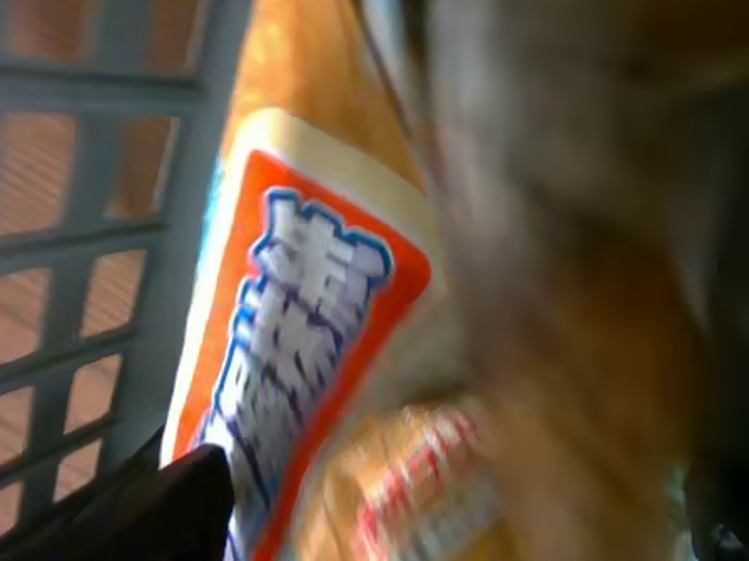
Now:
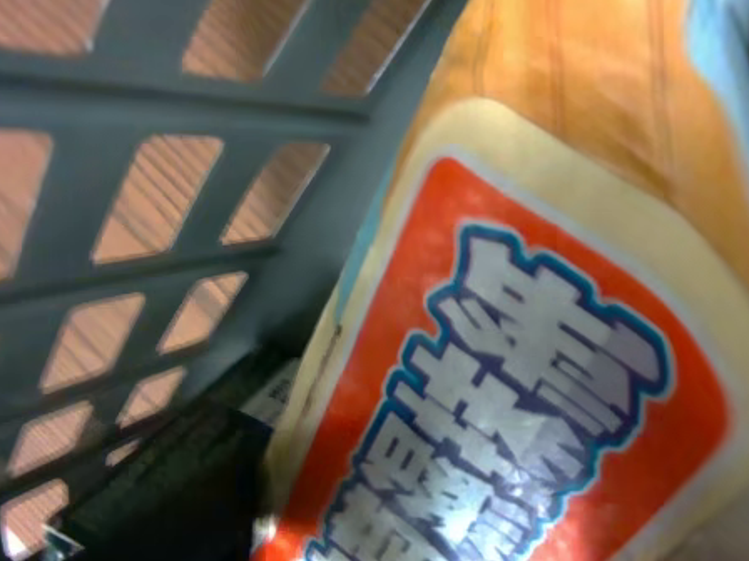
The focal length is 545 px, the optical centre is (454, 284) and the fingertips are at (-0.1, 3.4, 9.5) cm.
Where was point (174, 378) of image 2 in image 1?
[95, 449]
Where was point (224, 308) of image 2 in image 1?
[115, 377]
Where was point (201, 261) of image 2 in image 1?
[72, 354]
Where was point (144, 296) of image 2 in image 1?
[33, 388]
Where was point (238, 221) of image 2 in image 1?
[92, 309]
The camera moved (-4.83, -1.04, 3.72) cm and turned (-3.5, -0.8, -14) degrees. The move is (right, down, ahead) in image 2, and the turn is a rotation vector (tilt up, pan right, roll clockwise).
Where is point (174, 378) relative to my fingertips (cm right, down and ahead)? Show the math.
In image 1: (95, 449)
Lens distortion: small
Corrected for the turn = (95, 449) rotated by (3.5, 0.8, 14) degrees = (85, 324)
Parallax in x = 85 − 174 = -89 px
Pixels from centre = 85 − 454 = -369 px
Depth = (focal length × move right − pixels from centre × move ahead) ÷ parallax = (545 × (-4.83) − (-369) × 3.72) ÷ (-89) = (-2632.35 − (-1372.68)) ÷ (-89) = -1259.67 ÷ (-89) = 14.2 cm
Right of the camera = (x − centre x) × depth ÷ focal length = (174 − 454) × 14.2 ÷ 545 = -7.3 cm
Down from the camera = (y − centre y) × depth ÷ focal length = (378 − 284) × 14.2 ÷ 545 = 2.4 cm
From the fingertips = (right, down, depth) − fingertips = (-7.3, 2.4, 14.2) − (-0.1, 3.4, 9.5) = (-7.2, -1.0, 4.7) cm
Would the fingertips close on that exact spot? no
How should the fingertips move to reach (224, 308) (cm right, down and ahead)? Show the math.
In image 1: (115, 377)
Lens distortion: small
Corrected for the turn = (115, 377) rotated by (3.5, 0.8, 14) degrees = (118, 260)
Parallax in x = 118 − 224 = -106 px
Pixels from centre = 118 − 454 = -336 px
Depth = (focal length × move right − pixels from centre × move ahead) ÷ parallax = (545 × (-4.83) − (-336) × 3.72) ÷ (-106) = (-2632.35 − (-1249.92)) ÷ (-106) = -1382.43 ÷ (-106) = 13.0 cm
Right of the camera = (x − centre x) × depth ÷ focal length = (224 − 454) × 13.0 ÷ 545 = -5.5 cm
Down from the camera = (y − centre y) × depth ÷ focal length = (308 − 284) × 13.0 ÷ 545 = 0.6 cm
From the fingertips = (right, down, depth) − fingertips = (-5.5, 0.6, 13.0) − (-0.1, 3.4, 9.5) = (-5.4, -2.8, 3.5) cm
Would the fingertips close on that exact spot? no
